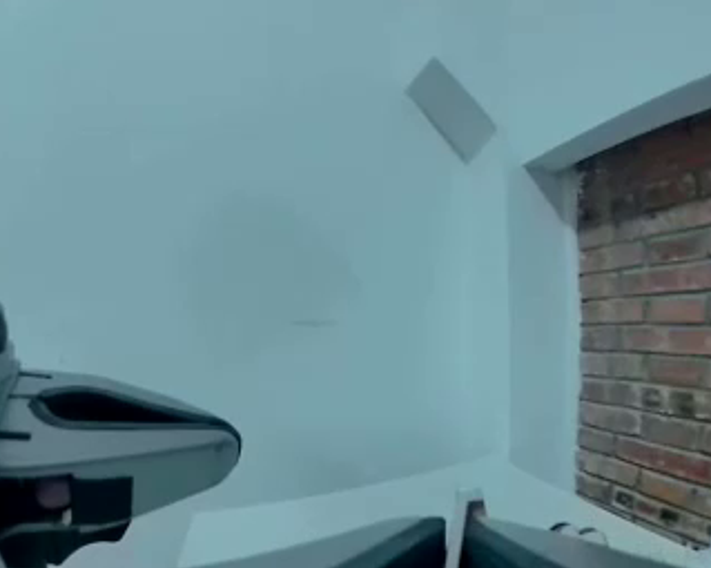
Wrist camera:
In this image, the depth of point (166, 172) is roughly 25.7 in.
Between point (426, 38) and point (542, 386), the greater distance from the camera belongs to point (426, 38).
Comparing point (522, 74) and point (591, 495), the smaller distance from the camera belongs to point (591, 495).
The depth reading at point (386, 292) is 28.3 in.
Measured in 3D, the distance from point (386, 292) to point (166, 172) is 19.8 in.
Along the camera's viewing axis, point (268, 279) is 26.4 in out.
